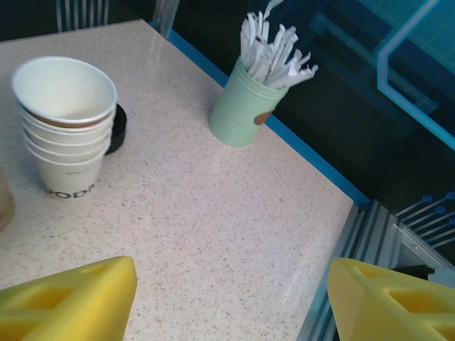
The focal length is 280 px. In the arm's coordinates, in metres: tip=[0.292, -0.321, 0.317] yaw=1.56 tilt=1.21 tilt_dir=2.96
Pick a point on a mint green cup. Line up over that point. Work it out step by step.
Mint green cup: at (242, 106)
Spot straight below the gripper: below the picture
Error right in the picture ≈ 0.108 m
Error up in the picture ≈ 0.381 m
Picture right, in the arm's axes = (cos(yaw), sin(yaw)) = (cos(1.56), sin(1.56)) = (0.011, 1.000)
Picture up, in the arm's axes = (-sin(yaw), cos(yaw)) = (-1.000, 0.011)
Move = error right × picture right + error up × picture up = 0.108 × (0.011, 1.000) + 0.381 × (-1.000, 0.011) = (-0.380, 0.112) m
New position = tip + move = (0.292, -0.321) + (-0.380, 0.112) = (-0.088, -0.209) m
Distance to move = √((-0.380)² + 0.112²) = 0.396 m
Lined up before the move (within 0.02 m)? 0.396 ≥ 0.02, so no
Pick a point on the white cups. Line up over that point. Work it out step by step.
White cups: at (64, 121)
Spot straight below the gripper: below the picture
Error right in the picture ≈ -0.109 m
Error up in the picture ≈ 0.154 m
Picture right, in the arm's axes = (cos(yaw), sin(yaw)) = (cos(1.56), sin(1.56)) = (0.011, 1.000)
Picture up, in the arm's axes = (-sin(yaw), cos(yaw)) = (-1.000, 0.011)
Move = error right × picture right + error up × picture up = -0.109 × (0.011, 1.000) + 0.154 × (-1.000, 0.011) = (-0.155, -0.107) m
New position = tip + move = (0.292, -0.321) + (-0.155, -0.107) = (0.137, -0.428) m
Distance to move = √((-0.155)² + (-0.107)²) = 0.188 m
Lined up before the move (within 0.02 m)? 0.188 ≥ 0.02, so no
